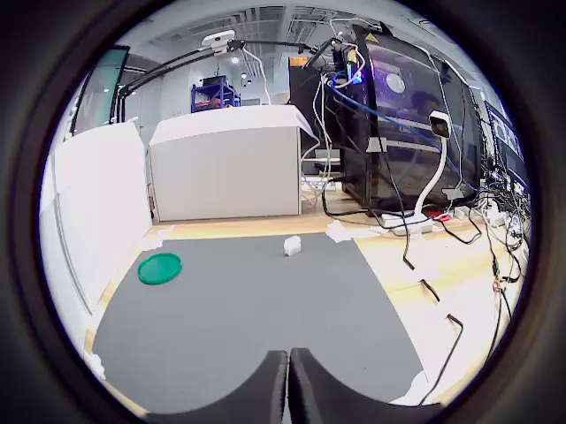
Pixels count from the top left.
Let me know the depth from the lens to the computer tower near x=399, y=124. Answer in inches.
17.3 inches.
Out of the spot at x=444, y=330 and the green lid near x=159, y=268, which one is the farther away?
The green lid near x=159, y=268.
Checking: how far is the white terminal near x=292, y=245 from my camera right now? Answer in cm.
38.5 centimetres.
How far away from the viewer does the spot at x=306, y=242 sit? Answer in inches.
16.8 inches.
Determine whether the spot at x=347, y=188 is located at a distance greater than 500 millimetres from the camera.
Yes.
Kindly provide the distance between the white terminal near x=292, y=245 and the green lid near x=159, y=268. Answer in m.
0.220 metres.
